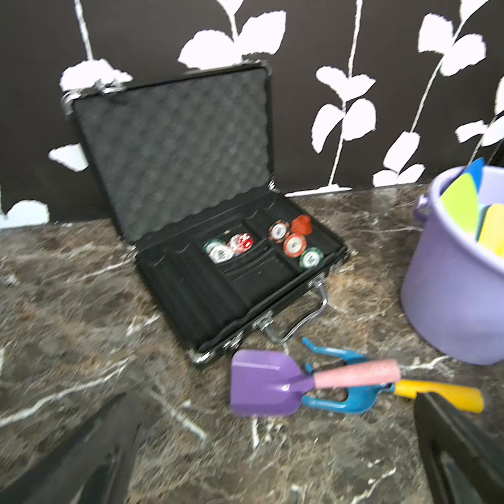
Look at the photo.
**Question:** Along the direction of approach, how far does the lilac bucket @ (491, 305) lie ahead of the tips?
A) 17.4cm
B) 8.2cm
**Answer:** A)

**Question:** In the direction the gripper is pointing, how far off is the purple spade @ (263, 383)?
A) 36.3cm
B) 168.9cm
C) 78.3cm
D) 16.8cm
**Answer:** D)

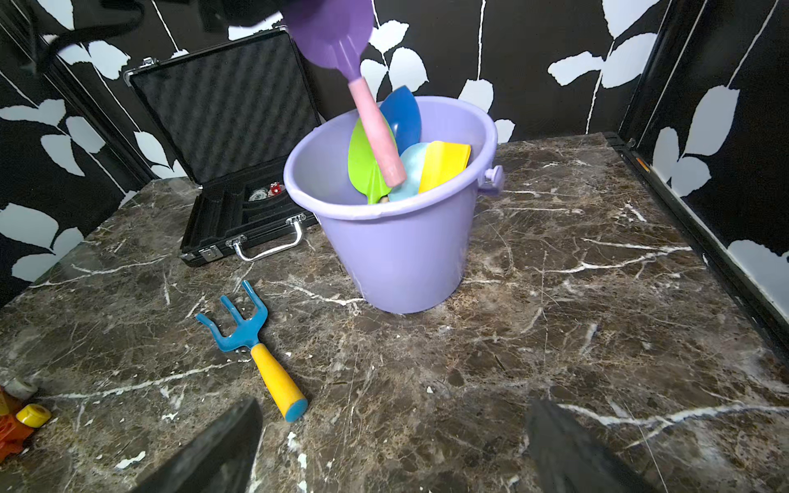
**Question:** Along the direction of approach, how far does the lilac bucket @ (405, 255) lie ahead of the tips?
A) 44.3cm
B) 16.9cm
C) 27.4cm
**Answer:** B)

